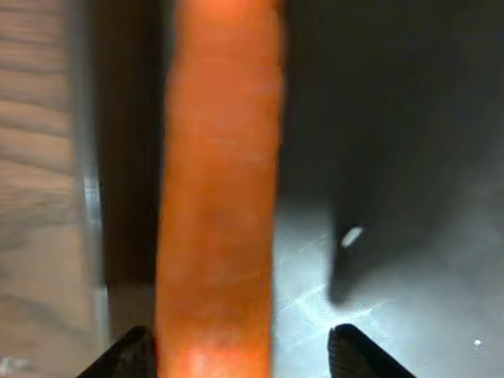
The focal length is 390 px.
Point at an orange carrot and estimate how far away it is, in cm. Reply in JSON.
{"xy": [215, 196], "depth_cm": 7.2}
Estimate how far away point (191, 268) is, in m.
0.07
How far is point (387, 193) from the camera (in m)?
0.09
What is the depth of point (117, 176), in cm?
9.7
